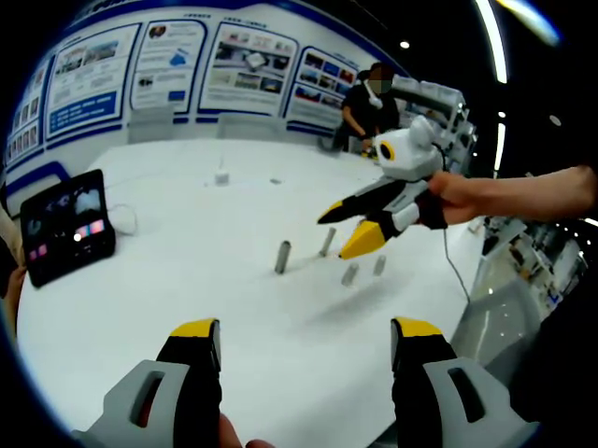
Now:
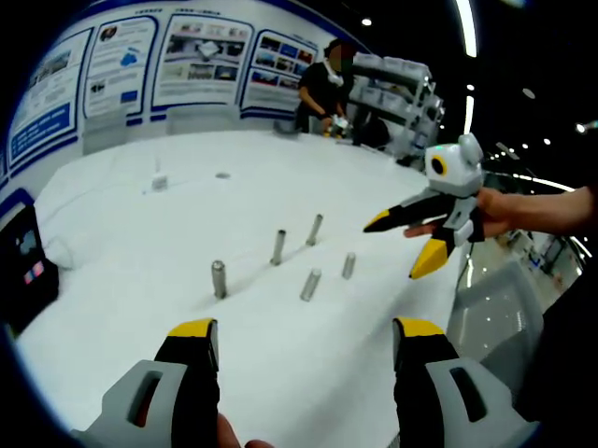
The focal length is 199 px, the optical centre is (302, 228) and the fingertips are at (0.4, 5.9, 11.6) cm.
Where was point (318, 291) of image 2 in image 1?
[355, 280]
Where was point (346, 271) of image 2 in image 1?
[377, 269]
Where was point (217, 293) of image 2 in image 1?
[277, 268]
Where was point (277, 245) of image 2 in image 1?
[326, 239]
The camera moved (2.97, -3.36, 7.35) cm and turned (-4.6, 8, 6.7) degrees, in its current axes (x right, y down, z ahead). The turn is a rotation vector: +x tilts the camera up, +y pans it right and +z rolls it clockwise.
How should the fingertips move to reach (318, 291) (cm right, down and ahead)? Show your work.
Match in image 1: (355, 280)
Lens distortion: small
Corrected for the turn = (355, 280) rotated by (4.6, -8, -6.7) degrees = (330, 257)
Parallax in y = 257 - 291 = -34 px
Pixels from centre = 257 - 228 = 29 px
Depth = (focal length * move down - pixels from centre * move ahead) / parallax = (199 * (-3.36) - 29 * 7.35) / (-34) = (-668.64 - 213.15) / (-34) = -881.79 / (-34) = 25.9 cm
Right of the camera ~ 2.3 cm
Down from the camera ~ 8.5 cm
Offset = (right, down, depth) - fingertips = (2.3, 8.5, 25.9) - (0.4, 5.9, 11.6) = (1.9, 2.6, 14.3) cm
Is that point where the fingertips would close? no
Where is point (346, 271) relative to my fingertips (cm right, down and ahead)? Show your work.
Match in image 1: (377, 269)
Lens distortion: small
Corrected for the turn = (377, 269) rotated by (4.6, -8, -6.7) degrees = (349, 244)
Parallax in y = 244 - 271 = -27 px
Pixels from centre = 244 - 228 = 16 px
Depth = (focal length * move down - pixels from centre * move ahead) / parallax = (199 * (-3.36) - 16 * 7.35) / (-27) = (-668.64 - 117.6) / (-27) = -786.24 / (-27) = 29.1 cm
Right of the camera ~ 6.6 cm
Down from the camera ~ 6.4 cm
Offset = (right, down, depth) - fingertips = (6.6, 6.4, 29.1) - (0.4, 5.9, 11.6) = (6.2, 0.5, 17.5) cm
Is that point where the fingertips would close? no
